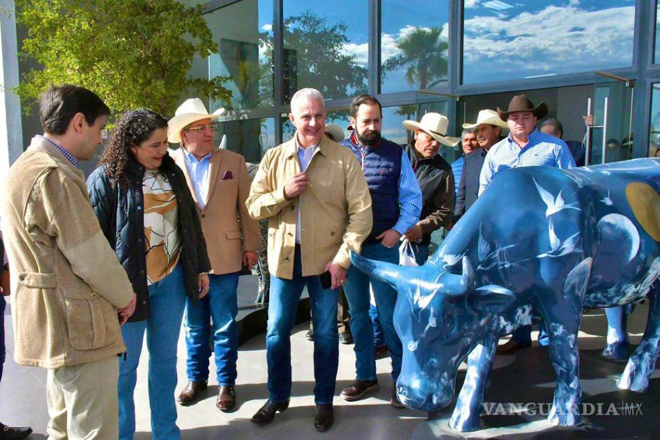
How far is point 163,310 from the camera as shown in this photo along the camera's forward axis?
2.59 m

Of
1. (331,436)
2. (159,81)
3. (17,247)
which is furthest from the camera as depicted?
(159,81)

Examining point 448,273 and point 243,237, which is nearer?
point 448,273

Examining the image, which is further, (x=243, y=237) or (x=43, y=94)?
(x=243, y=237)

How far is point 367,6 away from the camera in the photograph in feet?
27.0

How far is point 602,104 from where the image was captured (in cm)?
563

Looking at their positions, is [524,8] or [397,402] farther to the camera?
[524,8]

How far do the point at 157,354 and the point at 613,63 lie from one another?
5.79 metres

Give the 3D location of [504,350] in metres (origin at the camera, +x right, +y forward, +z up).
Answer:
(1.34, 3.99, -1.00)

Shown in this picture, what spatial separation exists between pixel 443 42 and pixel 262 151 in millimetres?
4470

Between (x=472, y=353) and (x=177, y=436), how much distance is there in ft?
5.34

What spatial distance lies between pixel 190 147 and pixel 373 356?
1.82m

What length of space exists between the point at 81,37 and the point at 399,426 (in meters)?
6.91

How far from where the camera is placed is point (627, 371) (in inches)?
128

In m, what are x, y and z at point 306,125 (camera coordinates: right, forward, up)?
(-0.13, 2.87, 0.52)

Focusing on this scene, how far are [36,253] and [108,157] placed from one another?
742 millimetres

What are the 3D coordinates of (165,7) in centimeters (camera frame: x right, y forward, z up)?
(-250, 788, 321)

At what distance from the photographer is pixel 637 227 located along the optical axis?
9.69 feet

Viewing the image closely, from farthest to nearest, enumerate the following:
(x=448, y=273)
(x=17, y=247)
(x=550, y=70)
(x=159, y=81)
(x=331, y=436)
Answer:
(x=159, y=81) > (x=550, y=70) > (x=331, y=436) > (x=448, y=273) > (x=17, y=247)

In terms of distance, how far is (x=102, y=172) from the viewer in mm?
2467

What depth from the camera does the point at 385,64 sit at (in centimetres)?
807

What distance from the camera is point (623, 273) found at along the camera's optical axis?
2.93 meters

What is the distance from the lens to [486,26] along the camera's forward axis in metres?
6.91
